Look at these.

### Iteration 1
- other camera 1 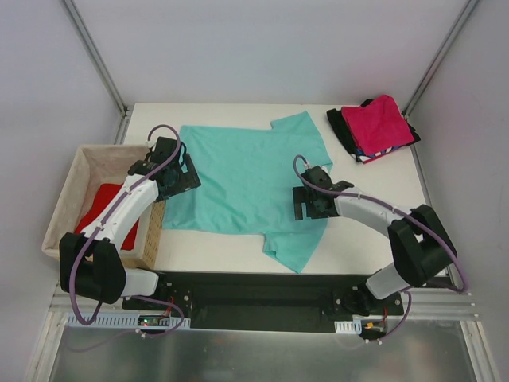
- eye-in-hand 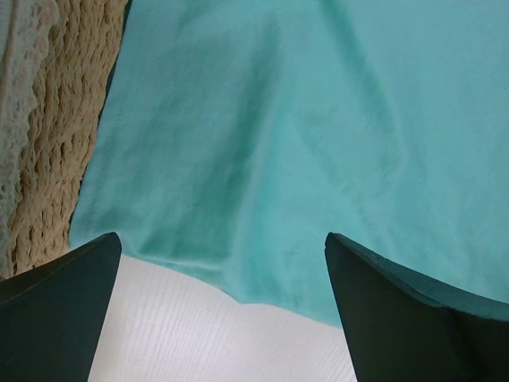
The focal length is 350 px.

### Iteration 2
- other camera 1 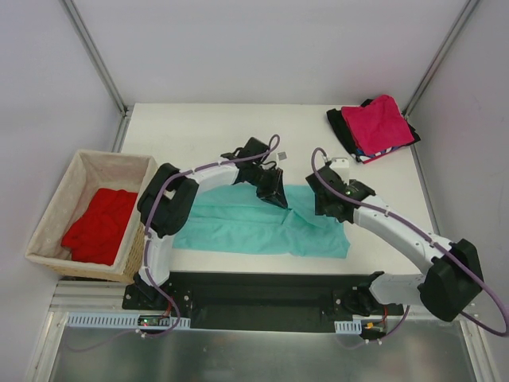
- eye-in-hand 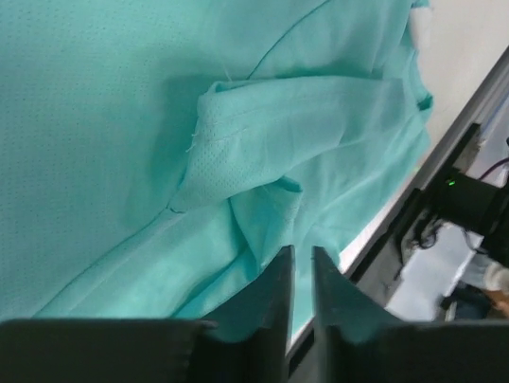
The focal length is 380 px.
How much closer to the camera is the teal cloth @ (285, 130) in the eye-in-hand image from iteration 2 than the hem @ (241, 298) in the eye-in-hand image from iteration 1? 109 millimetres
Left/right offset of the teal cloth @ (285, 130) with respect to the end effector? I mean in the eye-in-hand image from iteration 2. 6 millimetres to the left
